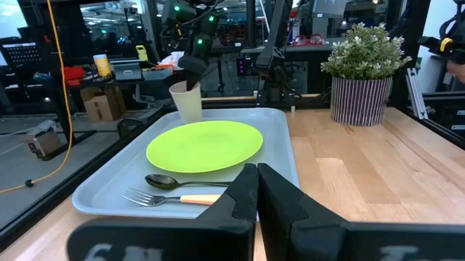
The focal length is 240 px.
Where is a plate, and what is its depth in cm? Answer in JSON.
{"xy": [204, 146], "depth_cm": 53.7}
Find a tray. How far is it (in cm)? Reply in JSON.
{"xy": [97, 200], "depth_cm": 38.3}
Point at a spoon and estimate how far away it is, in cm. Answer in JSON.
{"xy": [162, 181], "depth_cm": 39.0}
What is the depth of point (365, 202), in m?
0.346
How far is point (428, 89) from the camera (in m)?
2.783
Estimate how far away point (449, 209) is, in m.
0.318
